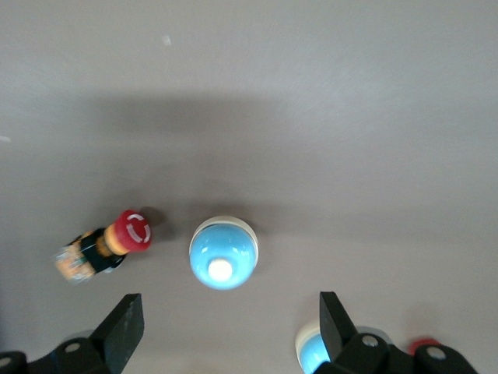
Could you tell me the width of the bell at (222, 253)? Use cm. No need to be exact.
6 centimeters

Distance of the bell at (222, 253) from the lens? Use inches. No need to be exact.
10 inches

